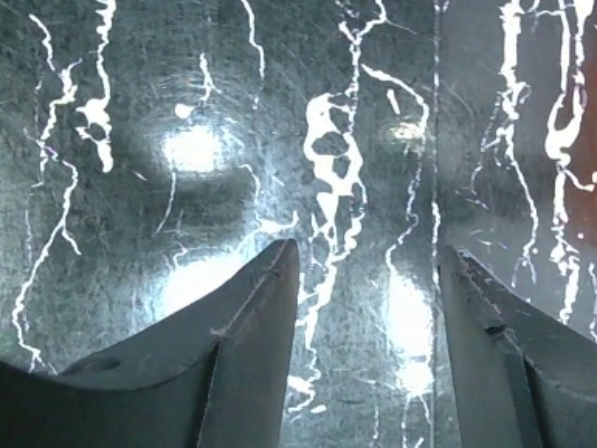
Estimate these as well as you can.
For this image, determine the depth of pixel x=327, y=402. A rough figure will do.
about 28 centimetres

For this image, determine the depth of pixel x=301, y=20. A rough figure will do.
about 25 centimetres

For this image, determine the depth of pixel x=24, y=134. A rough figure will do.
about 22 centimetres

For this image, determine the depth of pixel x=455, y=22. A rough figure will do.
about 27 centimetres

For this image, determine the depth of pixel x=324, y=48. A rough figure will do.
about 25 centimetres

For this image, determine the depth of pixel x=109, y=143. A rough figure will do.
about 23 centimetres

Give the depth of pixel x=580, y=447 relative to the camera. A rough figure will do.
about 5 centimetres

